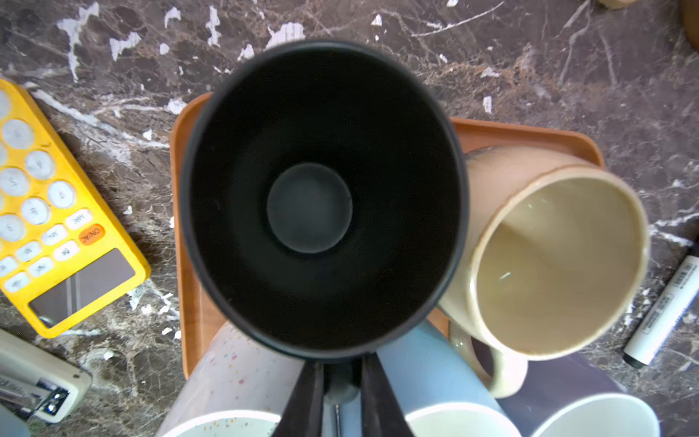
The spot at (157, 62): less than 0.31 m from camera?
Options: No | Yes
Yes
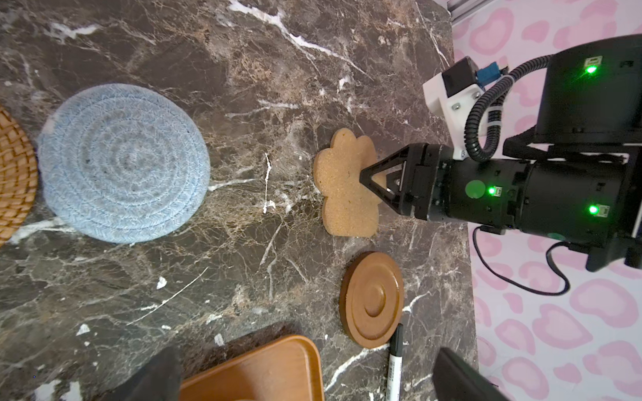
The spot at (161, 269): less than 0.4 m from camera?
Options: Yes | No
Yes
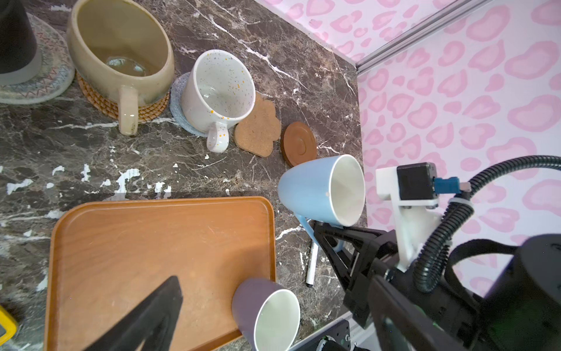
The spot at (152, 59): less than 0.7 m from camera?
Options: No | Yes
Yes
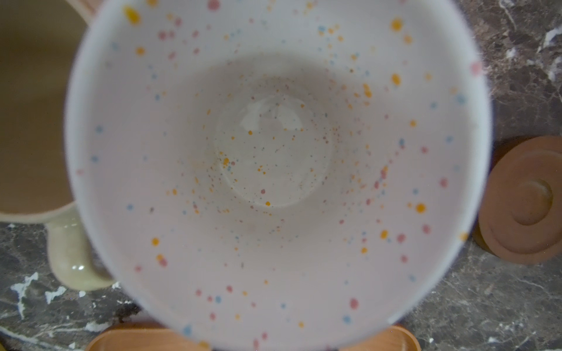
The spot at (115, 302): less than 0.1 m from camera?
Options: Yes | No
No
